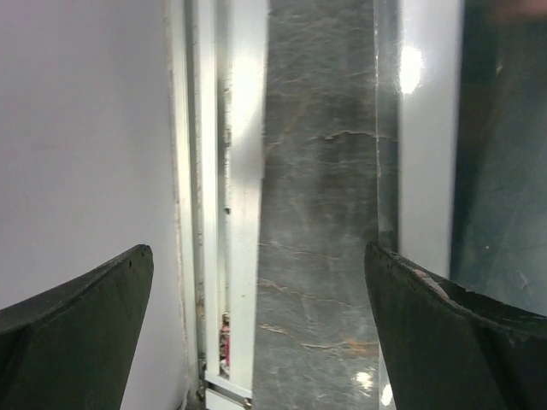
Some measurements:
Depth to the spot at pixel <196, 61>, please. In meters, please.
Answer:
0.185 m
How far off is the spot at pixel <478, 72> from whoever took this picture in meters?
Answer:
0.116 m
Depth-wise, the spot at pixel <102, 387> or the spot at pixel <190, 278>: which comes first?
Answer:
the spot at pixel <102, 387>
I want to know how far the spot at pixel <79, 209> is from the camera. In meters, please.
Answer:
0.180 m
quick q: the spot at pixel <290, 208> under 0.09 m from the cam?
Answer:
no
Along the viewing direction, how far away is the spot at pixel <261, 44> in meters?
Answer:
0.143 m
